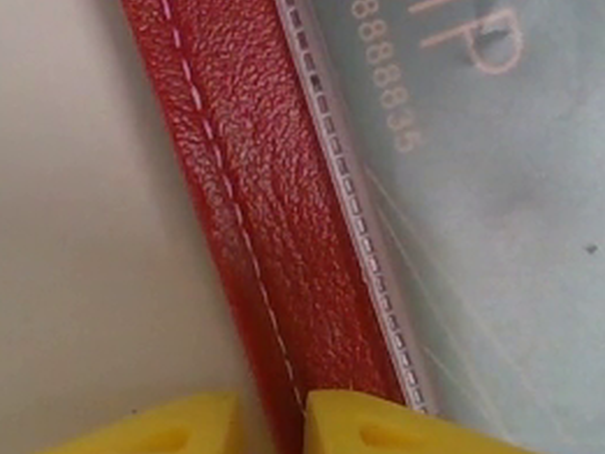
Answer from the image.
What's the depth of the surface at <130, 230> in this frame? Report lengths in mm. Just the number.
89
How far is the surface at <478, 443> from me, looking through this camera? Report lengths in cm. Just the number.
8.0
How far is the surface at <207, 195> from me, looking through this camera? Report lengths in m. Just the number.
0.088
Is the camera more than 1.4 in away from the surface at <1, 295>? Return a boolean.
true
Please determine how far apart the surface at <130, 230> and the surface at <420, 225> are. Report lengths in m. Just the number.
0.029
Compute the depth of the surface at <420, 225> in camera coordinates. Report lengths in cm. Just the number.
9.4
